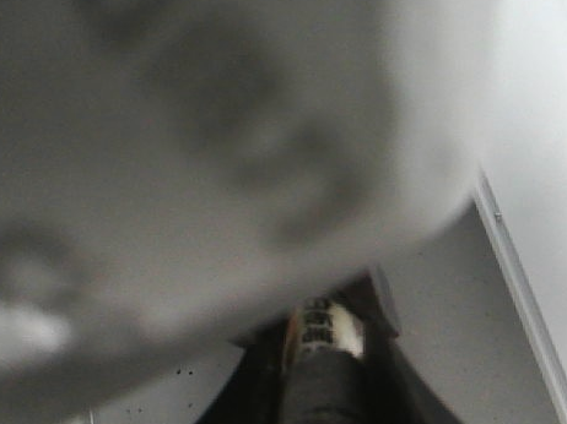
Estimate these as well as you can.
[request] Does the spot at pixel (534, 25) fall at a range of less than 190mm from the camera?
[reply] No.
[request] Where along the depth axis is the spot at pixel (231, 226), counting from the camera? No need to be exact.
[reply] 122mm.
[request] What is the depth value of the spot at pixel (356, 39)? No need to be exact.
[reply] 130mm.
[request] How much distance separates the camera from the spot at pixel (271, 161)? No need to be exact.
[reply] 119mm.
[request] I want to know how far the spot at pixel (338, 215) is from the camera. No need to be exact.
[reply] 132mm.
[request] what depth is the spot at pixel (404, 0) at
No need to be exact.
[reply] 166mm.
